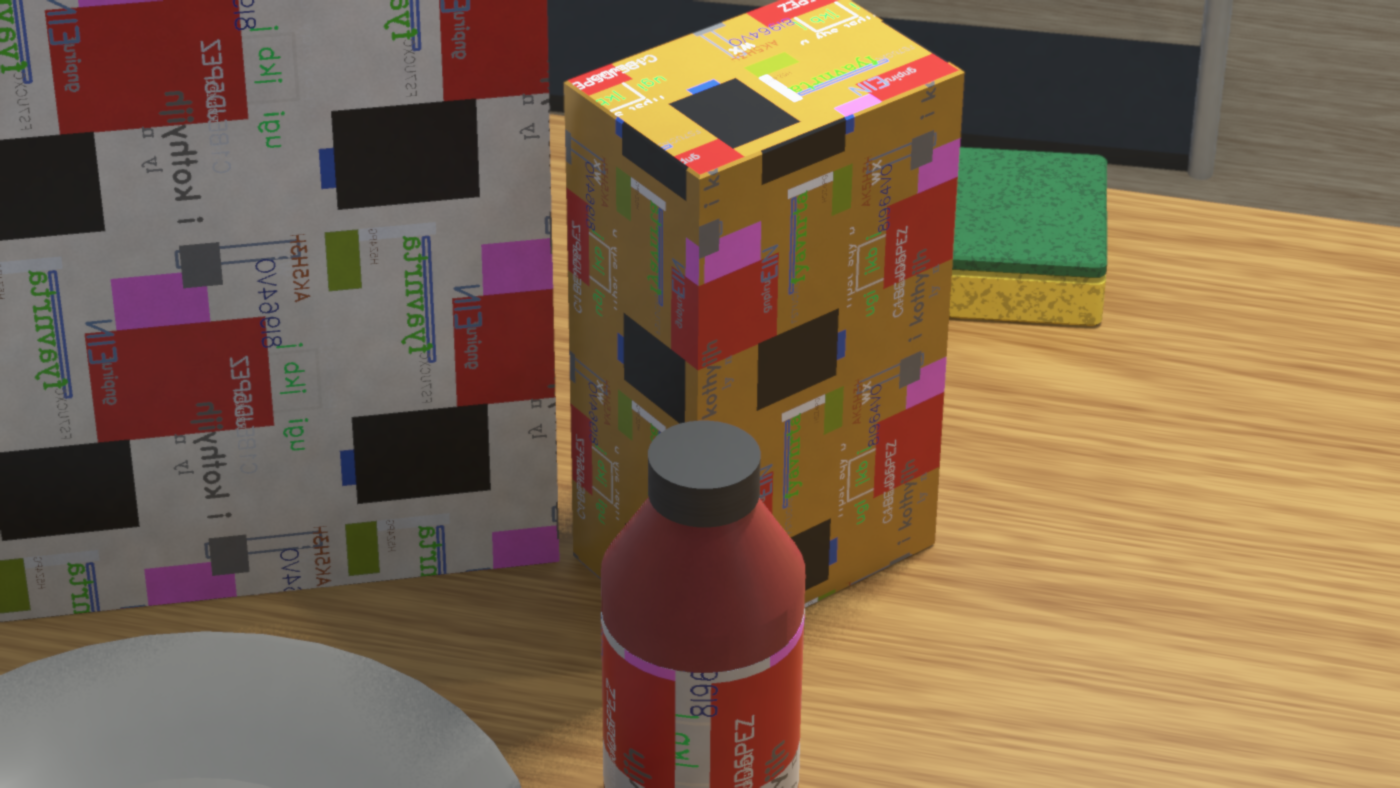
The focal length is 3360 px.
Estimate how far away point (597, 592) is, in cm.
104.9
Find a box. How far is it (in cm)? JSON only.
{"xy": [767, 274], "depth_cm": 95.6}
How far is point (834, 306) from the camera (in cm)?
98.1
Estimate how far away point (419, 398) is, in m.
1.014
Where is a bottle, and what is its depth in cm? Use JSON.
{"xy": [702, 624], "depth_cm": 89.3}
